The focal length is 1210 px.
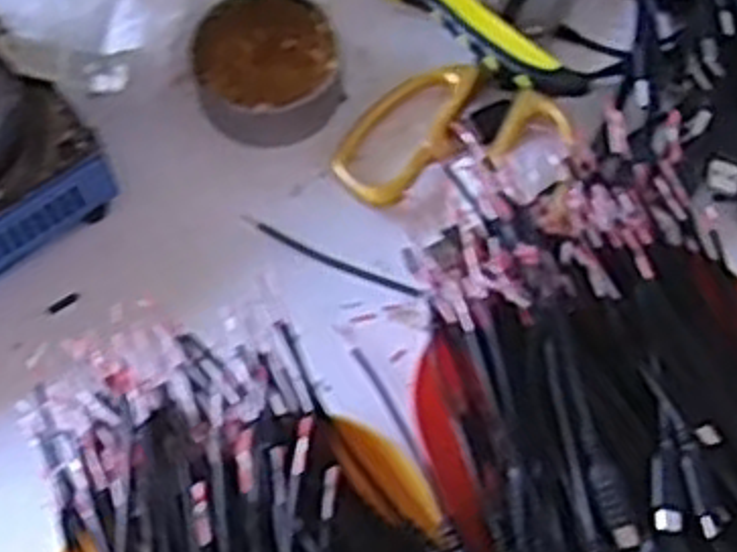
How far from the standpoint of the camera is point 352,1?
536 millimetres

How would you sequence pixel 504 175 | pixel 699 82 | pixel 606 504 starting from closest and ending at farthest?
pixel 606 504
pixel 504 175
pixel 699 82

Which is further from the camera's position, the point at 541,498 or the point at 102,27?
the point at 102,27

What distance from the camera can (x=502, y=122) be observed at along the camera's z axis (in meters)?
0.505

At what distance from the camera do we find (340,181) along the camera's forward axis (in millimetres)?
494

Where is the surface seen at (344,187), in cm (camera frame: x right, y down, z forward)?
(-1.0, -3.6, 49.5)

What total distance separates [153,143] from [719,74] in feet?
0.771

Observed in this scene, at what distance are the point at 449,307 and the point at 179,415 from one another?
0.100 m

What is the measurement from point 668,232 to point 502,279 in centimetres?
6.7

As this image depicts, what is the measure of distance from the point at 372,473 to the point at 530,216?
0.110m

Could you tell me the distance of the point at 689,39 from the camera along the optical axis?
1.633 feet

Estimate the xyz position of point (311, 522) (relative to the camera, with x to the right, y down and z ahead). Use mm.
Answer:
(-18, 79, 391)

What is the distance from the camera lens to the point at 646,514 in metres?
0.394

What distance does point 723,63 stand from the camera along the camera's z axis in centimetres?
48.9

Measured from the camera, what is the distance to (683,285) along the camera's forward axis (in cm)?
43.2

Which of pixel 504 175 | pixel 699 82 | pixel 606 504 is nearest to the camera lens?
pixel 606 504

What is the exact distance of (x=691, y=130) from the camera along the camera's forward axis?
49.5 centimetres

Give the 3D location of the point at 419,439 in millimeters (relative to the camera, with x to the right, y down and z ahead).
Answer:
(18, 57, 425)

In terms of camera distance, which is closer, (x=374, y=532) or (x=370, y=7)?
(x=374, y=532)

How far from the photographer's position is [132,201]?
502 millimetres

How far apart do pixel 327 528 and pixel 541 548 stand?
70 millimetres

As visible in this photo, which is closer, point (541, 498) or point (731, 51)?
point (541, 498)

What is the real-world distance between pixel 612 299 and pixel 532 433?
5.7cm
